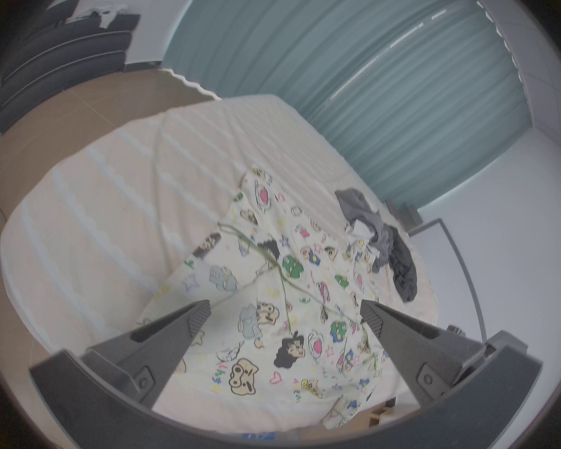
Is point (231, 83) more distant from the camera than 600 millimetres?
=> yes
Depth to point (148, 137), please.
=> 237 millimetres
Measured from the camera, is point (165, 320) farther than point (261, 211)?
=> no
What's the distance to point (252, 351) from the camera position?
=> 181 millimetres
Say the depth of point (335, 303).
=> 329 millimetres
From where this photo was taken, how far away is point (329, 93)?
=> 1046 millimetres
